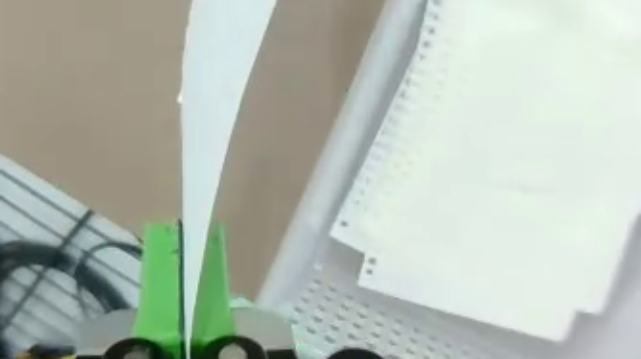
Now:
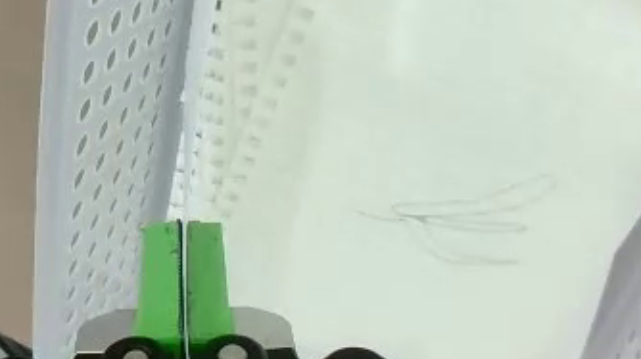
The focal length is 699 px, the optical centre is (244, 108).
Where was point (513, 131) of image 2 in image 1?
[581, 140]
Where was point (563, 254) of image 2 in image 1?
[601, 221]
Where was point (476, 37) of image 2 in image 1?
[568, 83]
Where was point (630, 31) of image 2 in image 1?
out of view
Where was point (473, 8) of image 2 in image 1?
[568, 66]
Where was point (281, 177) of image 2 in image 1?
[440, 155]
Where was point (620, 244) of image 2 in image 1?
[635, 218]
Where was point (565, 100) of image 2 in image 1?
[611, 125]
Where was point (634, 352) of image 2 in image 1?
out of view
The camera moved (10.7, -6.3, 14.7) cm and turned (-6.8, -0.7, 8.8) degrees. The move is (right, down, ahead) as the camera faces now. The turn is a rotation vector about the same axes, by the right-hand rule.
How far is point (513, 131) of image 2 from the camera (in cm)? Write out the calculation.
Match in image 1: (581, 140)
Lens distortion: too large to triangulate
Depth by eye ≈ 22.0 cm
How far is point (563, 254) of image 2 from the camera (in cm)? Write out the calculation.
Match in image 1: (601, 221)
Lens distortion: too large to triangulate
Depth by eye ≈ 22.9 cm
